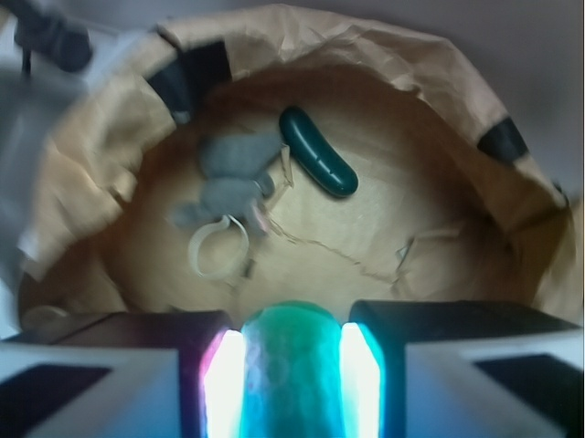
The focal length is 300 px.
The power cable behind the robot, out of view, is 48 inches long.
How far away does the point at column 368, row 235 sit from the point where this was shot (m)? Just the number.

0.229

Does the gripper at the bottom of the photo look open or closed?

The gripper looks open, with a gap between its two fingers.

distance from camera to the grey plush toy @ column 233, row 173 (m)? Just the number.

0.214

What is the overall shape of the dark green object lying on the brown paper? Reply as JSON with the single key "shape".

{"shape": "elongated with rounded ends"}

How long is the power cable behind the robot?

48 inches

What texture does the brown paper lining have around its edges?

Crumpled and creased

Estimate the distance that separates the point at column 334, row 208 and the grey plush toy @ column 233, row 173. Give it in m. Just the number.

0.080

